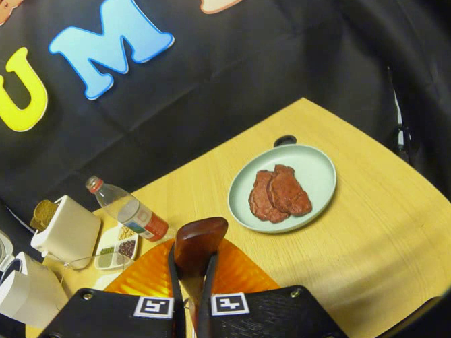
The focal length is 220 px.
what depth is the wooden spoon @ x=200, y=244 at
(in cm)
The depth is 10.5 cm.
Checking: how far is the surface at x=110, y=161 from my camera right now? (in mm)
Estimated at 703 mm.
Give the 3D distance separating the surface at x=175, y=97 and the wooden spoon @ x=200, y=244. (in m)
About 0.606 m apart.
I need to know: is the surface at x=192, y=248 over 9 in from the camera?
No
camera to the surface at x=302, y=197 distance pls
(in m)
Estimated at 0.325 m.
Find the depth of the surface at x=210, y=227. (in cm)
The depth is 10.6 cm.
